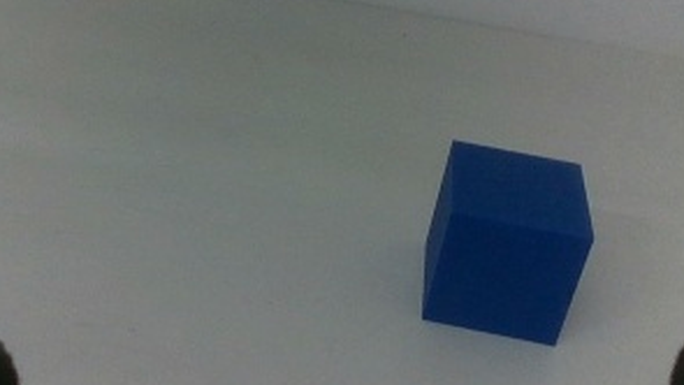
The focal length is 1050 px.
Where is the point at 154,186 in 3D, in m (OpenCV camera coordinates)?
(-0.078, -0.002, 0.432)

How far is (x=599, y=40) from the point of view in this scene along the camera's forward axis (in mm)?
633

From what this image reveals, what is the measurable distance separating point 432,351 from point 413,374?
0.052 ft

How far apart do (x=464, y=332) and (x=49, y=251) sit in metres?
0.156

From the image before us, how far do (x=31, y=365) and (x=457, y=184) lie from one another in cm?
15.8

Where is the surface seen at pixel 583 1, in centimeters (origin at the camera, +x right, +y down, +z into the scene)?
(14.1, -11.2, 62.1)

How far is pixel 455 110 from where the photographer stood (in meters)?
0.537

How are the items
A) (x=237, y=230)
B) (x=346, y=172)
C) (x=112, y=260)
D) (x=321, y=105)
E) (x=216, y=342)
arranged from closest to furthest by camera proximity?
(x=216, y=342) → (x=112, y=260) → (x=237, y=230) → (x=346, y=172) → (x=321, y=105)

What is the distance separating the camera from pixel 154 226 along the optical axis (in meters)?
0.409

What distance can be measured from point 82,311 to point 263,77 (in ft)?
0.666

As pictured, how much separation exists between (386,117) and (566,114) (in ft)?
0.332

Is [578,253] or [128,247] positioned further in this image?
[128,247]

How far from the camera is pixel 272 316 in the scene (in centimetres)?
37.7

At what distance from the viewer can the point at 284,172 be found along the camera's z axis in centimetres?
45.9

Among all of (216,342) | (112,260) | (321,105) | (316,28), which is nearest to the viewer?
(216,342)

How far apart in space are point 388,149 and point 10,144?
17.1 centimetres

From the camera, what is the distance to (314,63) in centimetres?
55.2

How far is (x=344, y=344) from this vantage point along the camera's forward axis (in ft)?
1.221

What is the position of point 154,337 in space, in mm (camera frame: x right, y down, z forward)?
(-64, 50, 357)

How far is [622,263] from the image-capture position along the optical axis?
1.464 ft

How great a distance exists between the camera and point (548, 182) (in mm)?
388

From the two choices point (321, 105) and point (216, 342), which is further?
point (321, 105)

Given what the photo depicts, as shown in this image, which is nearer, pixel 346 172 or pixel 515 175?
pixel 515 175
